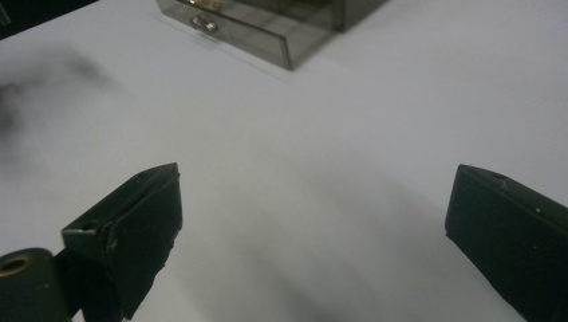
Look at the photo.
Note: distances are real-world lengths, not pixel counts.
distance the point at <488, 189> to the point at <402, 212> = 84mm
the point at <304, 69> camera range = 245mm
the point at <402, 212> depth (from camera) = 154mm
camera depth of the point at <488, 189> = 73mm
